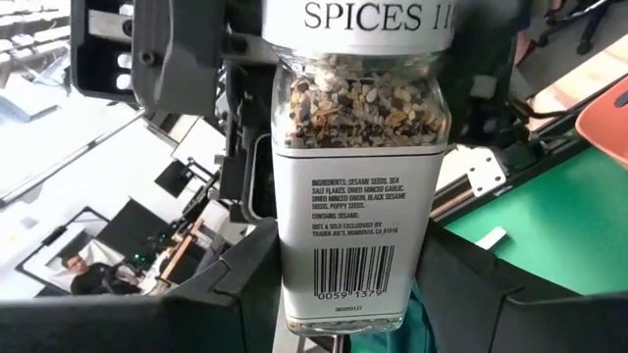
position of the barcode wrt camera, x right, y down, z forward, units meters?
(0.010, 0.025, 0.090)
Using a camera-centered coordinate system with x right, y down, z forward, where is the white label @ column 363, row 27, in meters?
(0.009, -0.028, 0.059)
